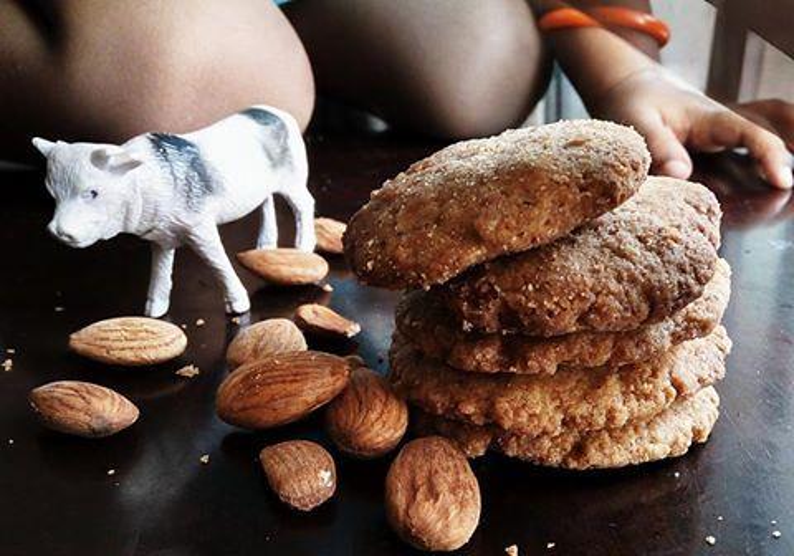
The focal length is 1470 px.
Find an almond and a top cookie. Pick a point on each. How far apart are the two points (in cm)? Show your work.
Almond: at (280, 388), depth ~ 27.2 cm
Top cookie: at (493, 201), depth ~ 24.9 cm
Offset in the image plane ~ 5.0 cm
Depth offset = 27.2 - 24.9 = 2.3 cm
Straight-line distance = sqrt(offset in the image plane**2 + depth offset**2) = sqrt(5.0**2 + 2.3**2) = 5.5 cm
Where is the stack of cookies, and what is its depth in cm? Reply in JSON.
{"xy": [553, 297], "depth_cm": 24.8}
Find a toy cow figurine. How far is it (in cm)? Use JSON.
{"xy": [182, 192], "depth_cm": 31.2}
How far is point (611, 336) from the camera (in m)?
0.257
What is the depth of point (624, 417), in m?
0.259
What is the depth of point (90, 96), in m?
0.407
